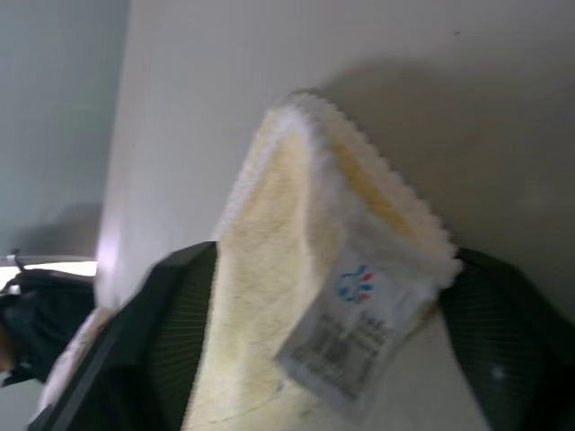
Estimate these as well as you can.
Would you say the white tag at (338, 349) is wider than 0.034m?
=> No.
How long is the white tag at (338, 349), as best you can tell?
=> 0.031m.
